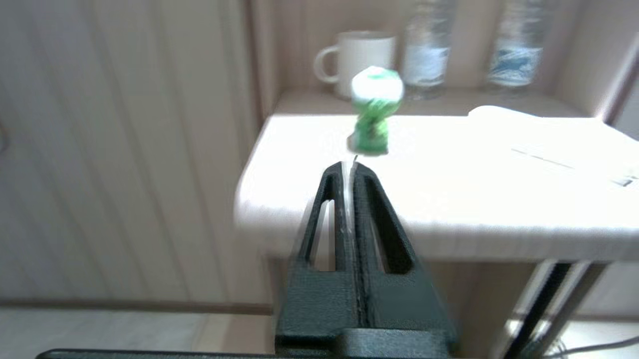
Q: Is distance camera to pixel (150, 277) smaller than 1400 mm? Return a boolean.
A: True
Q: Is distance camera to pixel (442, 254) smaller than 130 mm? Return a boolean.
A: False
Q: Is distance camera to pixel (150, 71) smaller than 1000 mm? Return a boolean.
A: True
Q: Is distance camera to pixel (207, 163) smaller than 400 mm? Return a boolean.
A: False
